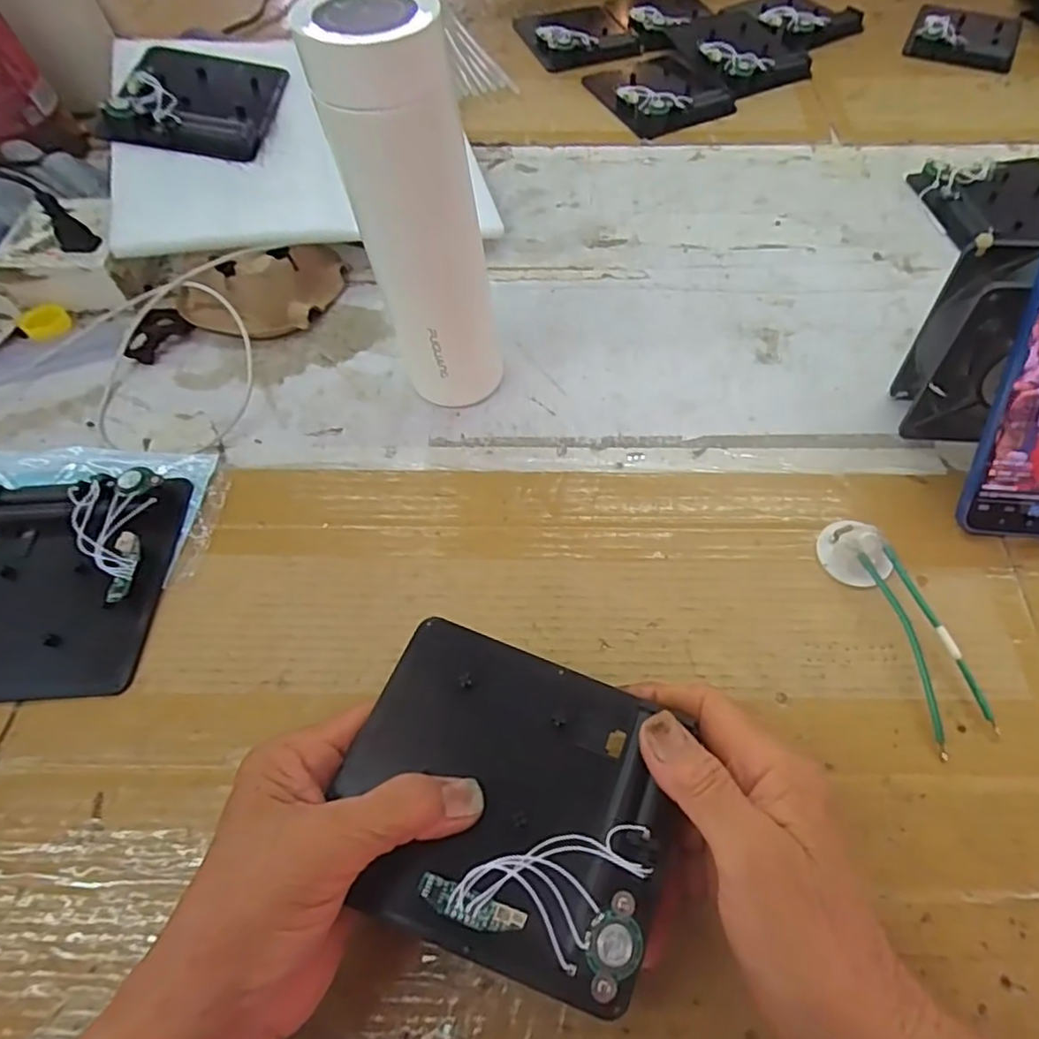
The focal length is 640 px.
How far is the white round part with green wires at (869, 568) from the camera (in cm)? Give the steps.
Endpoints: (863, 522), (996, 730)
Actual size ≈ 13.1 cm
Size in the image = √((996 - 863)² + (730 - 522)²) = 247 px
Distance from the camera = focal length · actual size / size in the image = 640 · 13.1 / 247 = 33.9 cm
